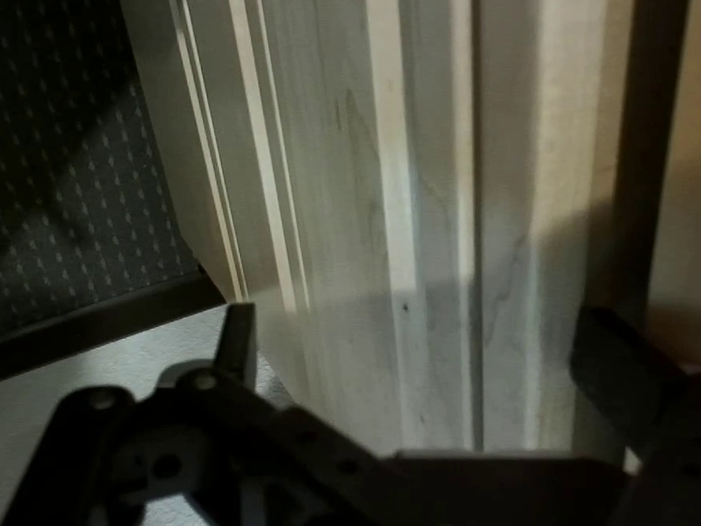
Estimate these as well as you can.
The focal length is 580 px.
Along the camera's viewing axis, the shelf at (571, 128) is 6 in out.
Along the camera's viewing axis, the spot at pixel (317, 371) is 14 in out.
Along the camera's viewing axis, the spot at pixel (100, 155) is 29 in out.
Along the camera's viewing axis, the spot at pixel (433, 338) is 9 in out.
